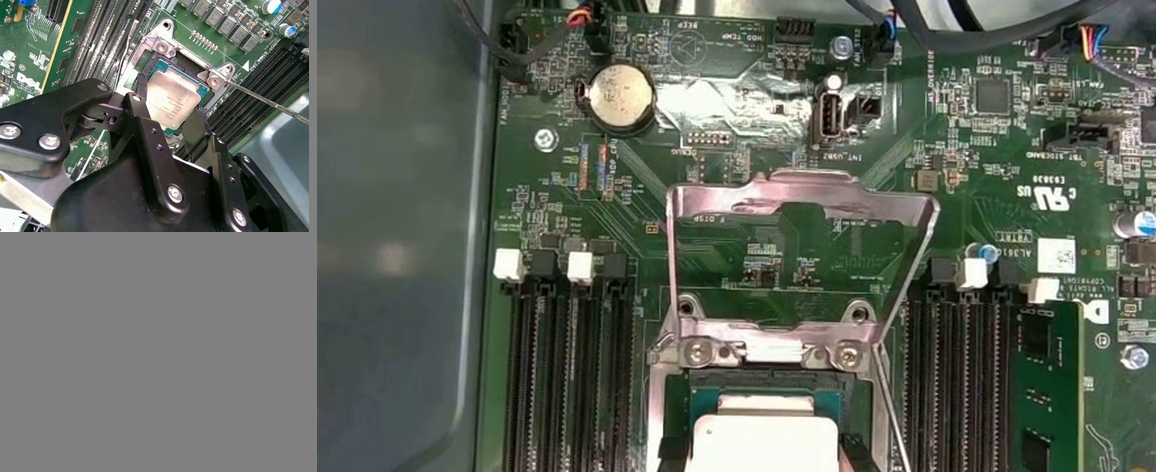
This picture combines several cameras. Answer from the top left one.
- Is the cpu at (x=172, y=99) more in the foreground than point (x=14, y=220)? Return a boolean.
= true
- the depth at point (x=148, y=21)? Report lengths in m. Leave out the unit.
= 0.129
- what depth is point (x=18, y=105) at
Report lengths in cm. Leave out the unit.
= 6.7
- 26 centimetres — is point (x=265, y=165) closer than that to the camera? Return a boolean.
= true
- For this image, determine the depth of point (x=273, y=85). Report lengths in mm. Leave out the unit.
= 147
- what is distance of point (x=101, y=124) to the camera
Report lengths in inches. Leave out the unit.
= 4.1
